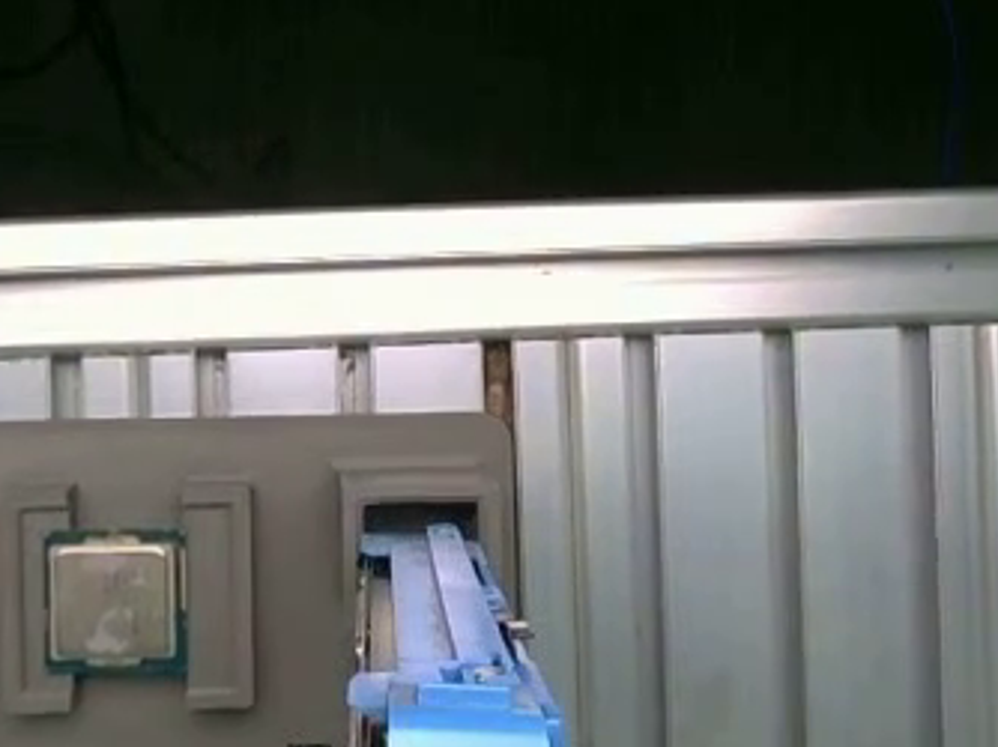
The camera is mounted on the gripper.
Quick check: width of the processor chip at (112,578)? Roughly is fine. Say it as you would aloud. Answer: thirty-four millimetres
How far is the processor chip at (112,578) from me, looking through this camera? Roughly is fine. Say it as you would aloud. Answer: three hundred seven millimetres
